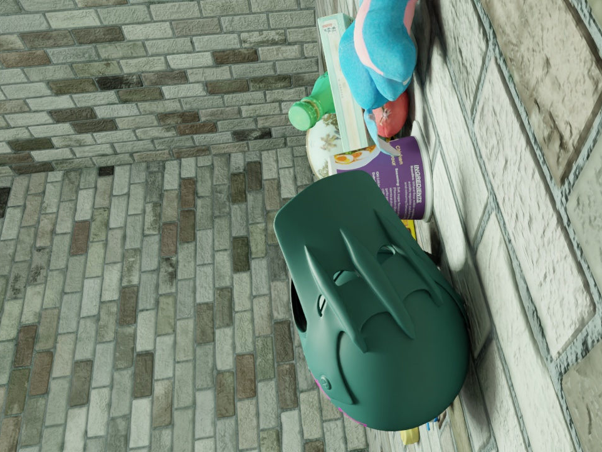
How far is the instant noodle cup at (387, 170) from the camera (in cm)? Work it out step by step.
Edges: (329, 170), (431, 170)
Actual size ≈ 13.6 cm
Size in the image = 431 − 329 = 102 px
Focal length ≈ 580 px
Distance = focal length × actual size / size in the image = 580 × 13.6 / 102 = 77.3 cm
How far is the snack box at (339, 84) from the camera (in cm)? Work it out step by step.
Edges: (332, 14), (359, 148)
Actual size ≈ 20.3 cm
Size in the image = √((359 − 332)² + (148 − 14)²) = 137 px
Distance = focal length × actual size / size in the image = 580 × 20.3 / 137 = 85.9 cm
